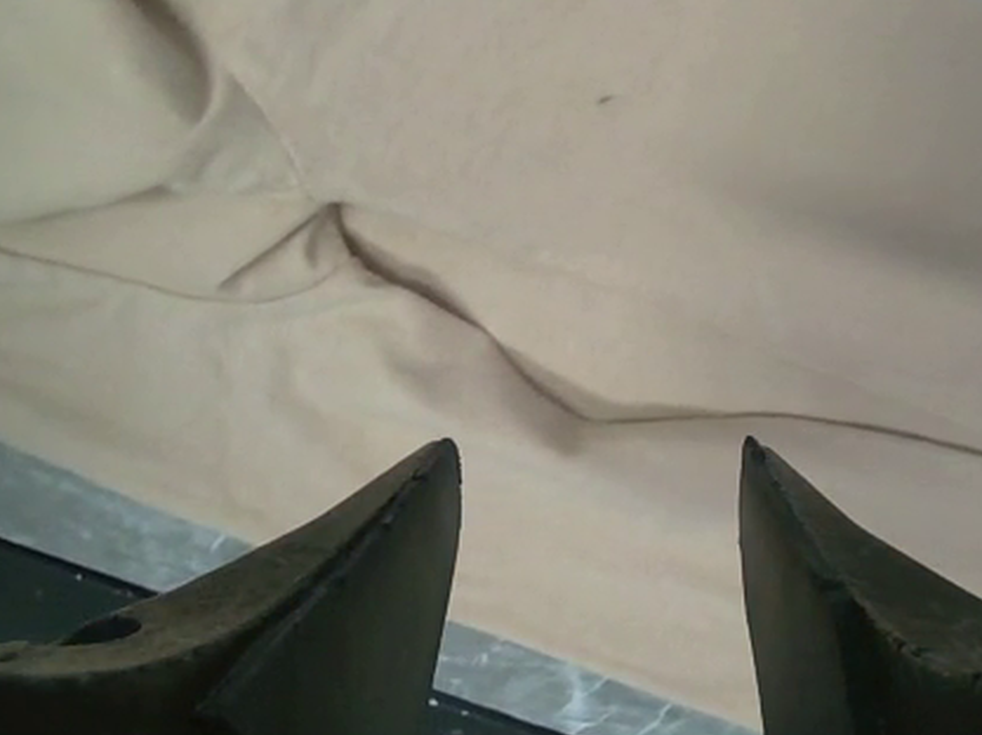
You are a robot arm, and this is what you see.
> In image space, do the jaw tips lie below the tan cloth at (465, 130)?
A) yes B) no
A) yes
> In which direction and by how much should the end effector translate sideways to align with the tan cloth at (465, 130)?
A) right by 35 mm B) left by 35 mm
B) left by 35 mm
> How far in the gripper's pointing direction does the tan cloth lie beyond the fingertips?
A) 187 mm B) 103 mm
B) 103 mm
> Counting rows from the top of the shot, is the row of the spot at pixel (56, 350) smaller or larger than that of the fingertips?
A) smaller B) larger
A) smaller
